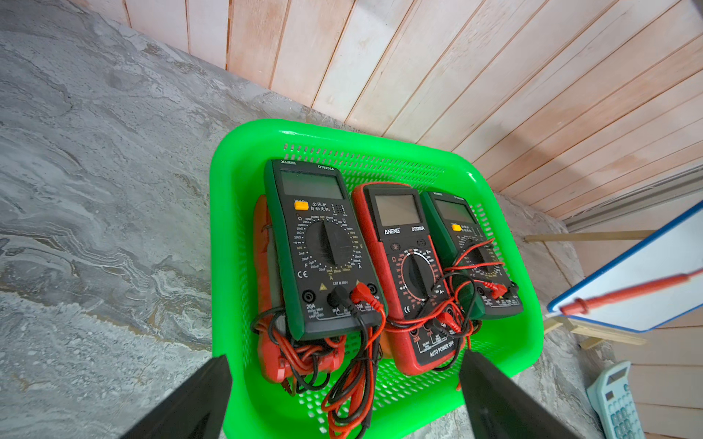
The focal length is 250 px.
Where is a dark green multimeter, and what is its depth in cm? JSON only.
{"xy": [323, 253], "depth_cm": 20.4}
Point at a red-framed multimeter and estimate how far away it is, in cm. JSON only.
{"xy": [386, 203], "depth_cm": 26.9}
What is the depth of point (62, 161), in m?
0.231
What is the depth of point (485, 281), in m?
0.266
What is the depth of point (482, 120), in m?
0.439
